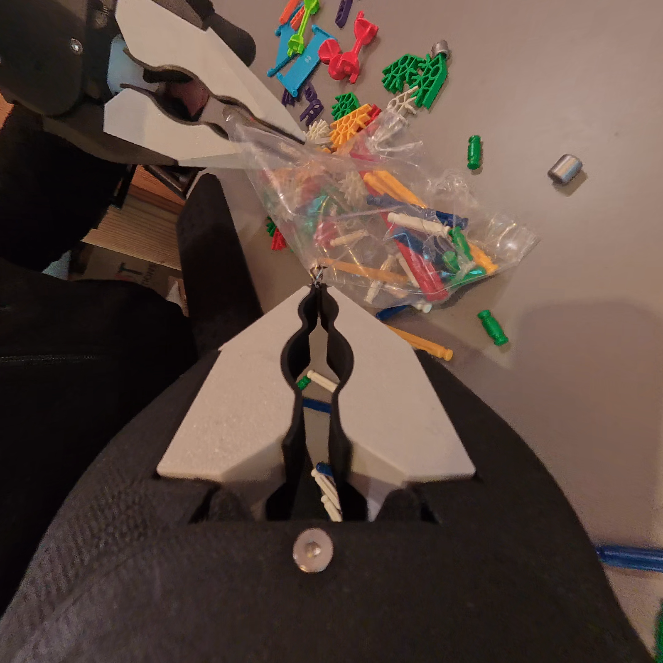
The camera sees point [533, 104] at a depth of 17.0 centimeters.
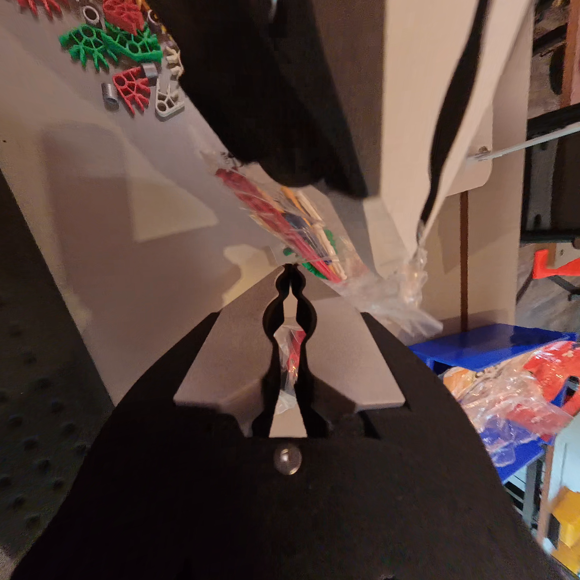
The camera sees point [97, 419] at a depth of 20.1 centimeters.
